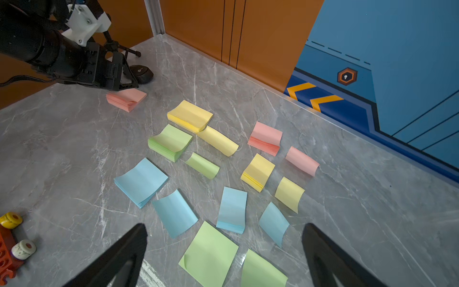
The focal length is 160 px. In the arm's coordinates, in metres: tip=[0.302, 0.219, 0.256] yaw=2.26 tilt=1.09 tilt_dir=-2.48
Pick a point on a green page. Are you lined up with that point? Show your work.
Green page: at (206, 260)
Spot straight below the gripper: (217, 254)
Gap right in the image ≈ -0.019 m
Gap up in the image ≈ -0.009 m
Image right, in the arm's axes = (cos(yaw), sin(yaw)) = (cos(2.26), sin(2.26)) = (-0.636, 0.772)
Image up, in the arm's axes = (-sin(yaw), cos(yaw)) = (-0.772, -0.636)
Move = gap right × image right + gap up × image up = -0.019 × (-0.636, 0.772) + (-0.009) × (-0.772, -0.636) = (0.019, -0.009) m
Goal = tip + move = (0.302, 0.219) + (0.019, -0.009) = (0.321, 0.210) m
Distance to move = √(0.019² + (-0.009)²) = 0.021 m
Lined up (within 0.02 m)? 0.021 ≥ 0.02, so no
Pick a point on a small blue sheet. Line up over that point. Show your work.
Small blue sheet: at (232, 213)
Spot straight below the gripper: (217, 254)
Gap right in the image ≈ 0.026 m
Gap up in the image ≈ 0.061 m
Image right, in the arm's axes = (cos(yaw), sin(yaw)) = (cos(2.26), sin(2.26)) = (-0.636, 0.772)
Image up, in the arm's axes = (-sin(yaw), cos(yaw)) = (-0.772, -0.636)
Move = gap right × image right + gap up × image up = 0.026 × (-0.636, 0.772) + 0.061 × (-0.772, -0.636) = (-0.064, -0.019) m
Goal = tip + move = (0.302, 0.219) + (-0.064, -0.019) = (0.238, 0.200) m
Distance to move = √((-0.064)² + (-0.019)²) = 0.067 m
Lined up before the move (within 0.02 m)? 0.067 ≥ 0.02, so no
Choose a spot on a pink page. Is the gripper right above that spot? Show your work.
Pink page: at (297, 157)
Spot straight below the gripper: (217, 254)
Gap right in the image ≈ 0.193 m
Gap up in the image ≈ 0.190 m
Image right, in the arm's axes = (cos(yaw), sin(yaw)) = (cos(2.26), sin(2.26)) = (-0.636, 0.772)
Image up, in the arm's axes = (-sin(yaw), cos(yaw)) = (-0.772, -0.636)
Move = gap right × image right + gap up × image up = 0.193 × (-0.636, 0.772) + 0.190 × (-0.772, -0.636) = (-0.269, 0.028) m
Goal = tip + move = (0.302, 0.219) + (-0.269, 0.028) = (0.033, 0.247) m
Distance to move = √((-0.269)² + 0.028²) = 0.270 m
Lined up (within 0.02 m)? 0.270 ≥ 0.02, so no
